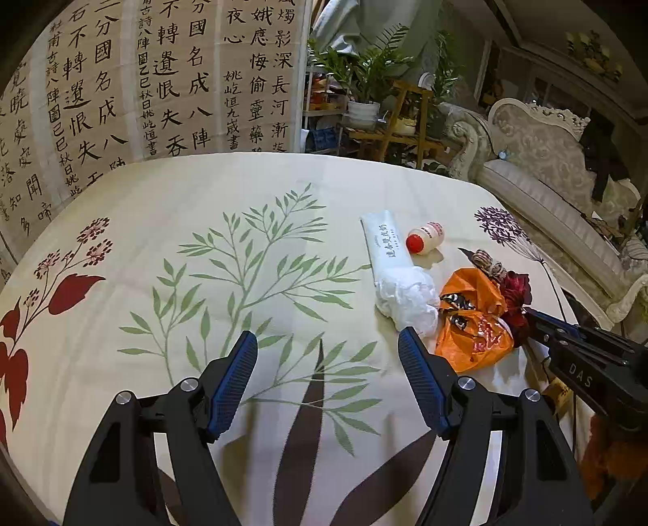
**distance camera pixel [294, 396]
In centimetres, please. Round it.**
~13 cm

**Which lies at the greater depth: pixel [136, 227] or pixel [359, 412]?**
pixel [136, 227]

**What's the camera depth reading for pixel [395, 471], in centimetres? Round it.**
~10 cm

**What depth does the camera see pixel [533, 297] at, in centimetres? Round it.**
~20 cm

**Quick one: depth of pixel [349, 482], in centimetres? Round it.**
~9 cm

